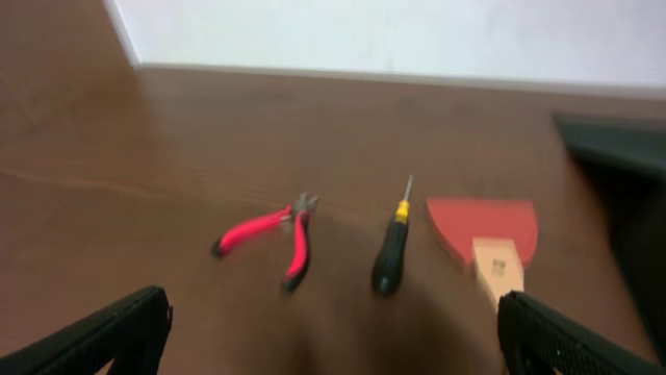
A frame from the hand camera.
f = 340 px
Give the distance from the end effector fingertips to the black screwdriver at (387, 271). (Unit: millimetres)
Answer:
My estimate: 178 millimetres.
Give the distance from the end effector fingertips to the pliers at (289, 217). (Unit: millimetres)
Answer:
My estimate: 239 millimetres.
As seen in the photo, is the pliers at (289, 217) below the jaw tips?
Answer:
No.
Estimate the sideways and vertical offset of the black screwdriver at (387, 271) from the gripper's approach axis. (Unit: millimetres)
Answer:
Shift 41 millimetres right and 103 millimetres down.
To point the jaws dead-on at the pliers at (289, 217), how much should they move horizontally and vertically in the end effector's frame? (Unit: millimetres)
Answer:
It's 44 millimetres left and 98 millimetres down in the gripper's frame.
